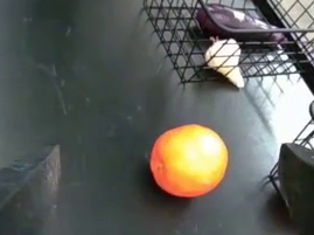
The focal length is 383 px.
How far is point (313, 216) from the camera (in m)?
0.090
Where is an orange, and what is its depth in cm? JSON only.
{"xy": [188, 159], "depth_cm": 36.4}
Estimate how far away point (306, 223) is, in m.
0.093
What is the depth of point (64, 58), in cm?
48.0
